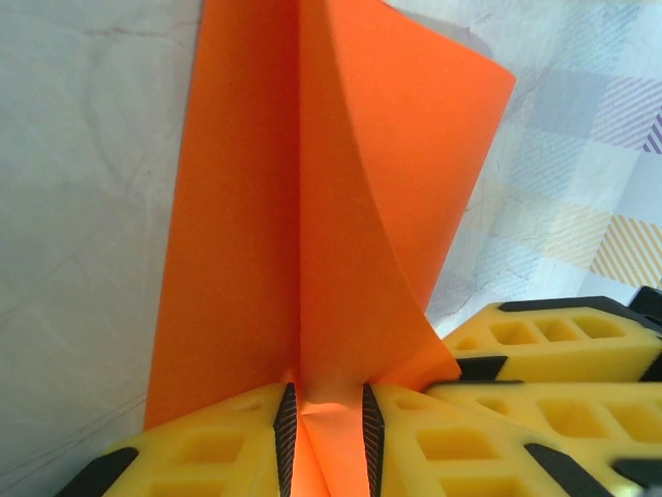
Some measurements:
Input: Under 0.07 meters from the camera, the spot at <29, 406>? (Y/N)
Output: Y
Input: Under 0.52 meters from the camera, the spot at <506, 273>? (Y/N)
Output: Y
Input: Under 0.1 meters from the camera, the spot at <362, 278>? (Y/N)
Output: Y
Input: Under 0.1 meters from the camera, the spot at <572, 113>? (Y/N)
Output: N
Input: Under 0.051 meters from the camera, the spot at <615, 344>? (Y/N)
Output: N
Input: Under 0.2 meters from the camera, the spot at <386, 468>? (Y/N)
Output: Y
